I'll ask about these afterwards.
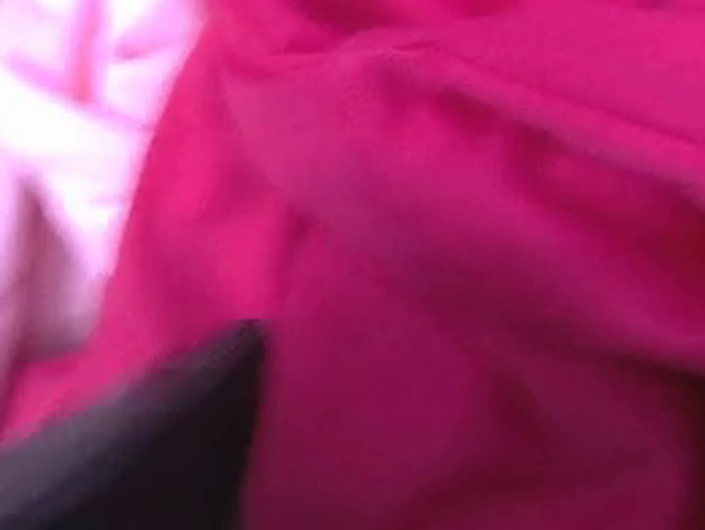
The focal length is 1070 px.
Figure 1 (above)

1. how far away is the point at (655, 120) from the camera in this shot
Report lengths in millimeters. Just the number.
108
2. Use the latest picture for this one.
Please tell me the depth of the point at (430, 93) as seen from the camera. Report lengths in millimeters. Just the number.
117
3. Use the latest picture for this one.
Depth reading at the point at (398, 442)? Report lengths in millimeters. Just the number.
124
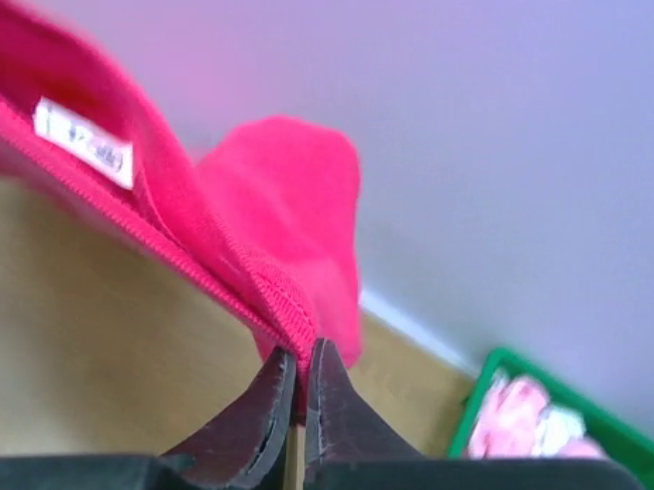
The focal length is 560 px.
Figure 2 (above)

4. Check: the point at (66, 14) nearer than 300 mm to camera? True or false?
false
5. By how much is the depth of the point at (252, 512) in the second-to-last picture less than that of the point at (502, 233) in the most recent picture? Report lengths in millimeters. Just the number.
404
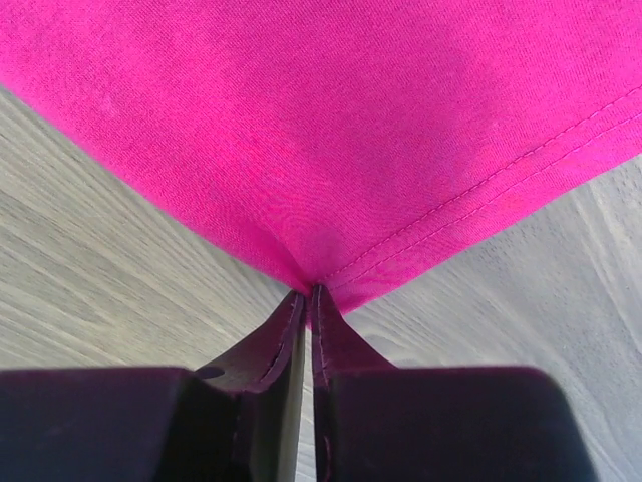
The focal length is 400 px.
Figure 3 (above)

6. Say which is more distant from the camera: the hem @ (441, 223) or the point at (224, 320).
point at (224, 320)
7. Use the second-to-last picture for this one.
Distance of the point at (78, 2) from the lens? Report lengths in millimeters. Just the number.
593
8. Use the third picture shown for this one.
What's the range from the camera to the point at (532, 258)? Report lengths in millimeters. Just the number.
145
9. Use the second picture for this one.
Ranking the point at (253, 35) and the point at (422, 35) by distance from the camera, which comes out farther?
point at (253, 35)
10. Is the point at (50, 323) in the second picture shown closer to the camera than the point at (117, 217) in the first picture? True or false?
false
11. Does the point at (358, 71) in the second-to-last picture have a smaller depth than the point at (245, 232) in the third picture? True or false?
false
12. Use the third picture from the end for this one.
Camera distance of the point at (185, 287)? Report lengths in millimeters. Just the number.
142
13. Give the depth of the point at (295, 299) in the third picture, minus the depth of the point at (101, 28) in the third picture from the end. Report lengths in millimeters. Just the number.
-54
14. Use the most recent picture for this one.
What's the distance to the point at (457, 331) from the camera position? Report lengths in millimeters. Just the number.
170
